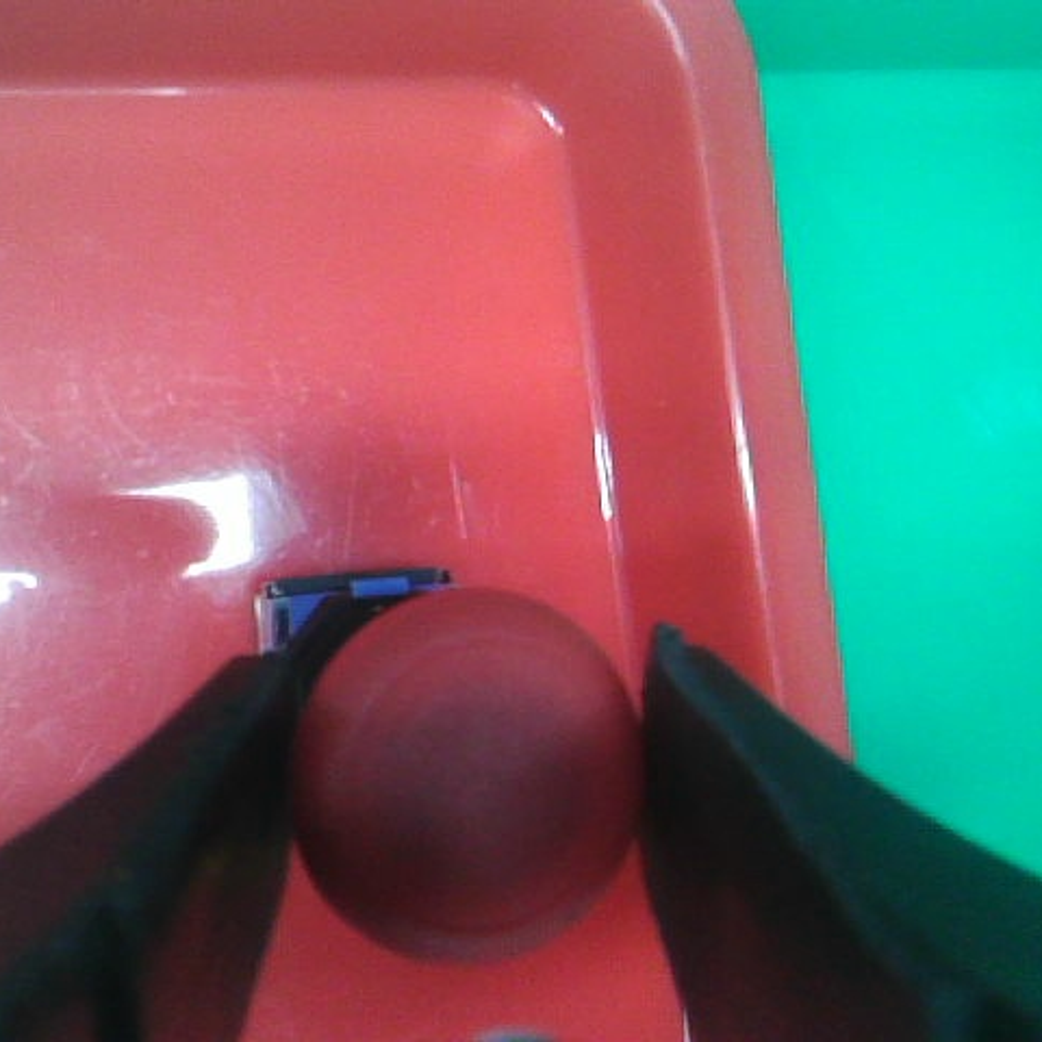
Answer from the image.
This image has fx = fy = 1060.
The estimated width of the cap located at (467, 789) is 3.6 cm.
